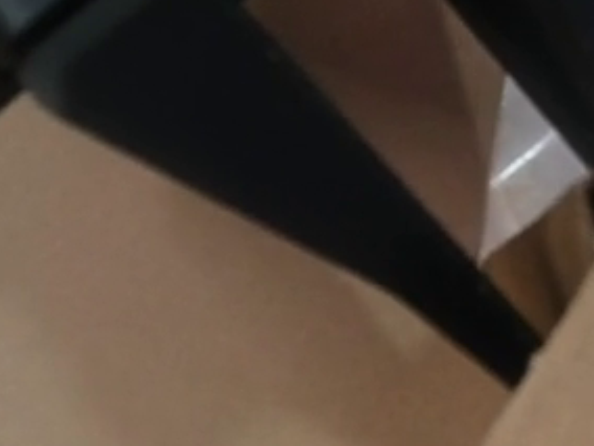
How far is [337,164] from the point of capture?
11.1 cm

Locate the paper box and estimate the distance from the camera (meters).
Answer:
[116, 375], 0.203 meters

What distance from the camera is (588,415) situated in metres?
0.099

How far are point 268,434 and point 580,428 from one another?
10.8cm

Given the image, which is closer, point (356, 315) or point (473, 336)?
point (473, 336)

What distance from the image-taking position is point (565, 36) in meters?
0.116

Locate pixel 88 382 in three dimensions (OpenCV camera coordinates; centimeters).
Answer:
(-4.0, 3.0, 20.3)

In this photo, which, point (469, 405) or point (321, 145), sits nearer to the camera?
point (321, 145)

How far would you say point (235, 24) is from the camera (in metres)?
0.104

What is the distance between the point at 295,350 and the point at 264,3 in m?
0.068

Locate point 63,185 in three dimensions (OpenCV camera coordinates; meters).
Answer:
(-0.046, -0.007, 0.208)

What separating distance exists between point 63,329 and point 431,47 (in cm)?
9.0

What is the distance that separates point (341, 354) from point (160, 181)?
1.91 inches

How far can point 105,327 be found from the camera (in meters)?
0.204

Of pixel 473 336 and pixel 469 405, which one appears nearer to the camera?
pixel 473 336

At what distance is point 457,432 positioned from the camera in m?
0.198

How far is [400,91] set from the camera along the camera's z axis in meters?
0.206

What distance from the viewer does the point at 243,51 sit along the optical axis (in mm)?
105
